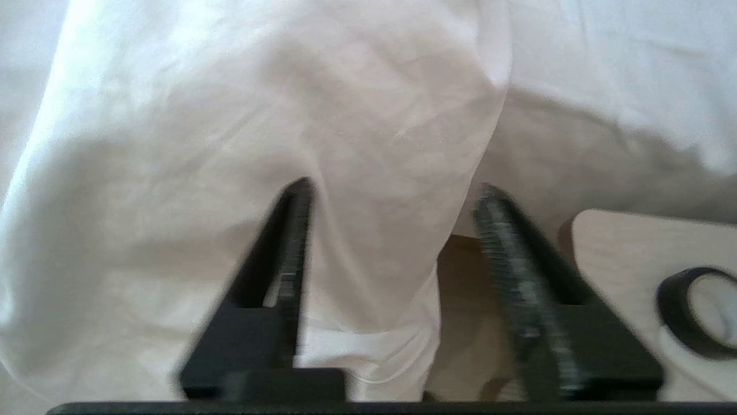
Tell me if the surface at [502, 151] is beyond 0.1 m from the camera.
yep
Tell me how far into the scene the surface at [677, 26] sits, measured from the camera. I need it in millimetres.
270 mm
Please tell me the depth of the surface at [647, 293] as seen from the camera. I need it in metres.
0.270 m
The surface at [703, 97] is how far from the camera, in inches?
10.9 in
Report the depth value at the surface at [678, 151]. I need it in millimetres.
287 mm
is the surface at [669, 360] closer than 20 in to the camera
yep
